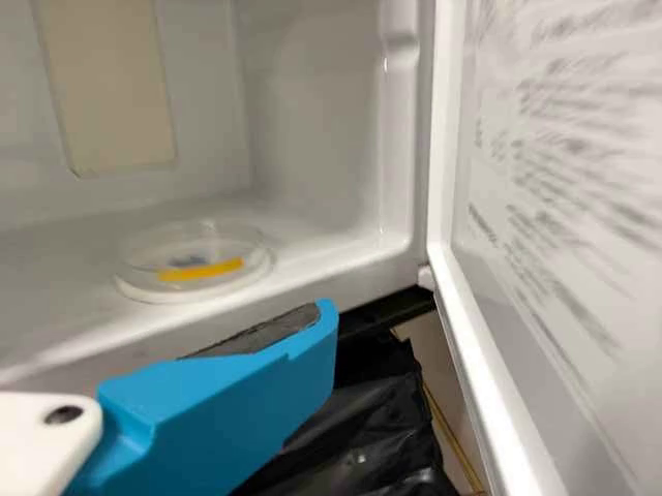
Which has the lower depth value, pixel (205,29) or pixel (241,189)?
Pixel (205,29).
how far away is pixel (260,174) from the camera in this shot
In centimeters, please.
Roughly 50.5 centimetres.
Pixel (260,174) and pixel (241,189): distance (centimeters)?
Roughly 3.0 centimetres.
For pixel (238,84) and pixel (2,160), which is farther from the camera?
Pixel (238,84).
